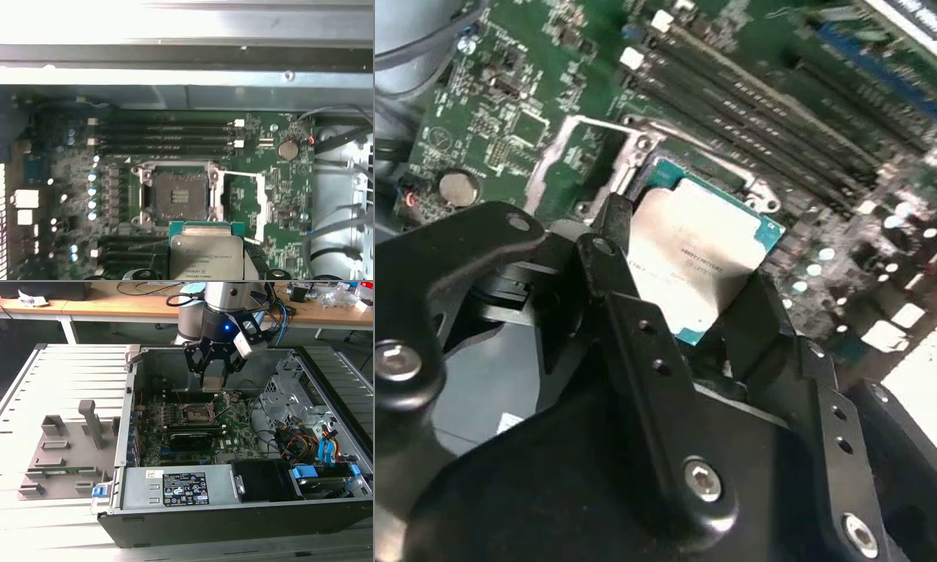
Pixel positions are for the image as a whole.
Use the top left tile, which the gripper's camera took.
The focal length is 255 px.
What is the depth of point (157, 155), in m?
0.273
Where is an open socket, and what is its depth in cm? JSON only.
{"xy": [179, 196], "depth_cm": 27.1}
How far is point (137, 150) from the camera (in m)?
0.273
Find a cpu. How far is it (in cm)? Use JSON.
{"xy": [206, 268], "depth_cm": 14.4}
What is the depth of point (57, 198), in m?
0.276
